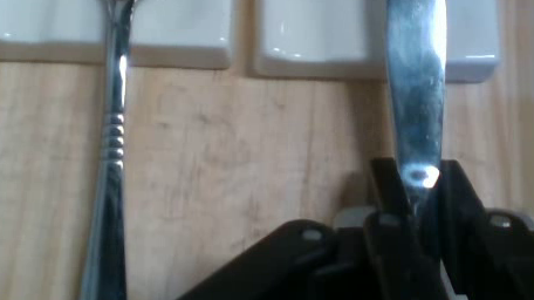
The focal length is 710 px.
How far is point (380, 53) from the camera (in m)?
0.212
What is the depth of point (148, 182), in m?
0.209
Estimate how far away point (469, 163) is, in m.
0.219
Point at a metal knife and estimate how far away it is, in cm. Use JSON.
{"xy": [417, 6], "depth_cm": 18.2}
